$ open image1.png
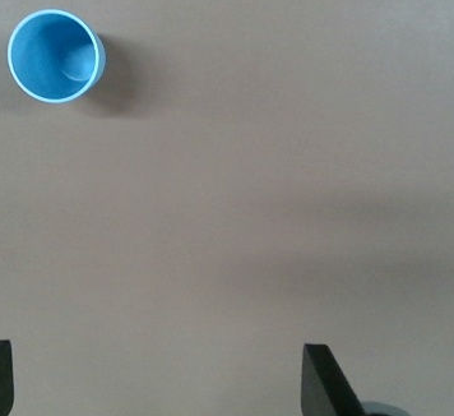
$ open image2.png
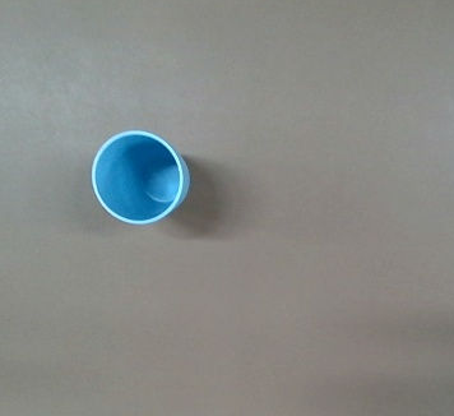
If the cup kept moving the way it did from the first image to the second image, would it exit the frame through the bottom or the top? the bottom
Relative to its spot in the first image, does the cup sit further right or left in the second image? right
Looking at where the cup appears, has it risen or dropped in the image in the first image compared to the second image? risen
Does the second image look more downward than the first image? no
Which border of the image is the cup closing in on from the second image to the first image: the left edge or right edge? left edge
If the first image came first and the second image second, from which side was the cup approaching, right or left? left
